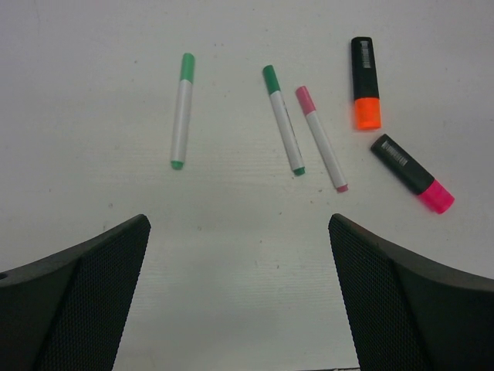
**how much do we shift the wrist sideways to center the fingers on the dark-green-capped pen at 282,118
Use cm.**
right by 4.3 centimeters

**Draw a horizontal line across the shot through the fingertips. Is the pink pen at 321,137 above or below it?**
above

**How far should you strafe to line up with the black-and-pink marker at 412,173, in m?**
right by 0.182 meters

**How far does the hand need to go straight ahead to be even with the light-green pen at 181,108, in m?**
0.190 meters

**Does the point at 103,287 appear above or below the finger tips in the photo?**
below

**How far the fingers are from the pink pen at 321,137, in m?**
0.209 meters

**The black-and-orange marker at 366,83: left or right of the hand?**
right

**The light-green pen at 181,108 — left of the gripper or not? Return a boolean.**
true

